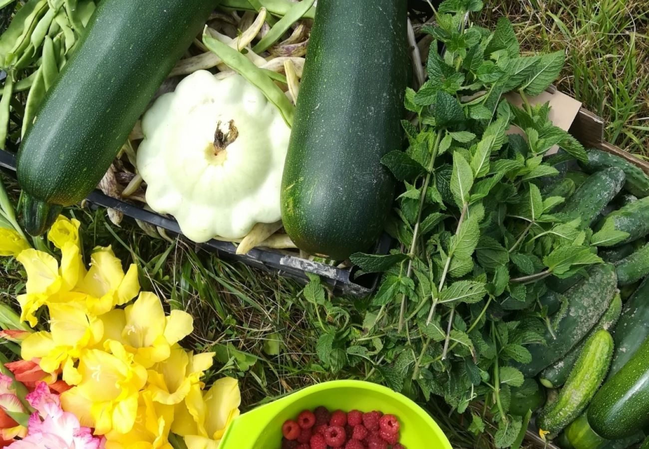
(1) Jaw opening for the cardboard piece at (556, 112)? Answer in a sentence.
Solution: I'd say 0.08 meters.
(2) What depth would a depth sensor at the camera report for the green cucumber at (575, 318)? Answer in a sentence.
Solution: I'd say 0.86 meters.
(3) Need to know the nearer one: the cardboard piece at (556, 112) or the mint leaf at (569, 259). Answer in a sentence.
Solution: The mint leaf is in front.
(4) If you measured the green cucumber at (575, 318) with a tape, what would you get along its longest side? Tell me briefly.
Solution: around 0.15 meters
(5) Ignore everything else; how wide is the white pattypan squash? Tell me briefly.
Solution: 0.18 meters, roughly.
